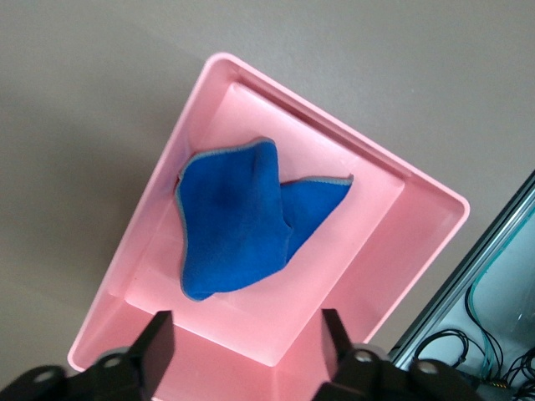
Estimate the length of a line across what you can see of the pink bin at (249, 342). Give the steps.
True size ≈ 24.3 cm
Edges: (138, 204), (382, 322)
Apparent size = √((382 − 138)² + (322 − 204)²) = 271 px
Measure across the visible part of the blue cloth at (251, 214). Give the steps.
True size ≈ 18.3 cm
Edges: (184, 230), (346, 193)
Apparent size = √((346 − 184)² + (230 − 193)²) = 166 px
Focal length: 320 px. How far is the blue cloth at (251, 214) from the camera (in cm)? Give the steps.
Depth = focal length × true size / apparent size = 320 × 18.3 / 166 = 35.3 cm
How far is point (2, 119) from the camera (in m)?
0.336
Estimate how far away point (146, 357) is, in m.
0.119
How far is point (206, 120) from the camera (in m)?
0.317
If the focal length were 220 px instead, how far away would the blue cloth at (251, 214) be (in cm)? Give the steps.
Depth = focal length × true size / apparent size = 220 × 18.3 / 166 = 24.3 cm
